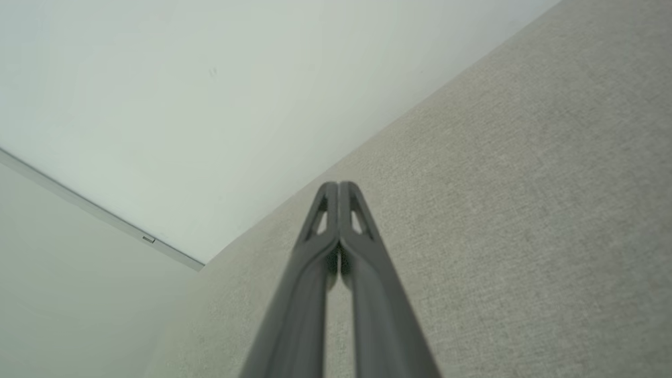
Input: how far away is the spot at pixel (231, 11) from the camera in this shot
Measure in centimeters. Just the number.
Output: 58.9
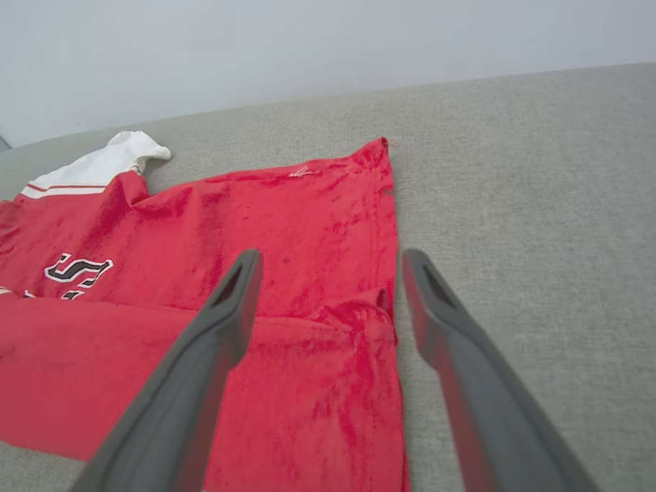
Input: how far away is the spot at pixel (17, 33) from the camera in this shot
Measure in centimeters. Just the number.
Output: 64.0
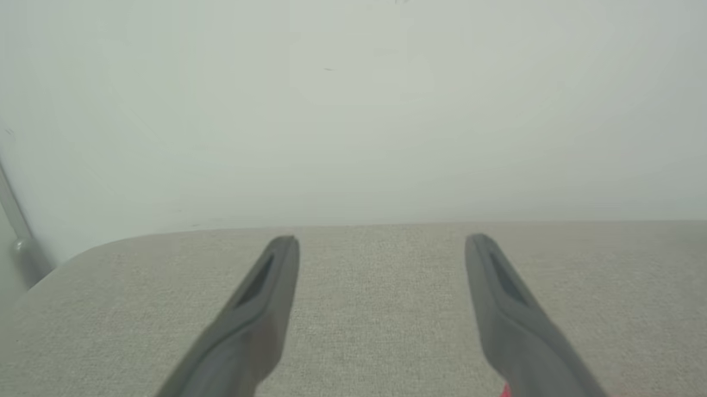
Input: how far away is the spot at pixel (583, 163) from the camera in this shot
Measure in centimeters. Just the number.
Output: 66.5
